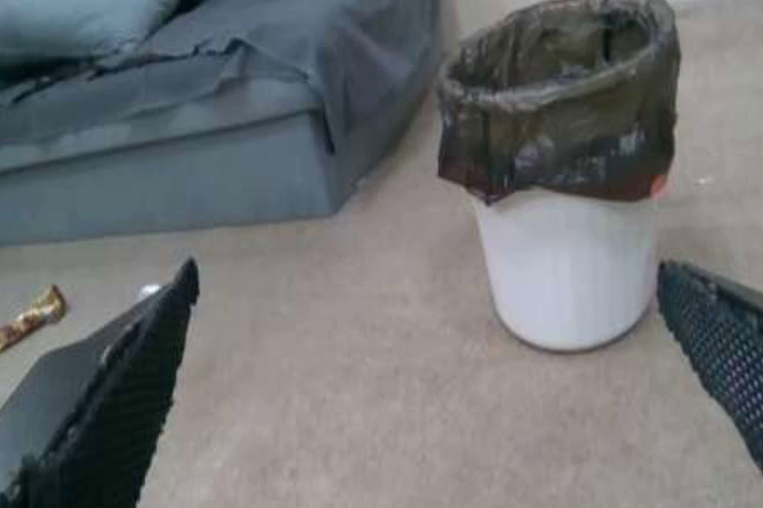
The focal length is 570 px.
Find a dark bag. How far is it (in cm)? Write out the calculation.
Location: (555, 95)
Opposite edges: (440, 99), (675, 95)
Span in pixels = √((675 − 440)² + (99 − 95)²) = 235 px
Real span ≈ 23.8 cm
Depth = focal length × real span / span in pixels = 570 × 23.8 / 235 = 57.7 cm
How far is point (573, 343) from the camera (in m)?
0.672
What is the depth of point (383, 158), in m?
1.327
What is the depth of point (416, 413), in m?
0.696
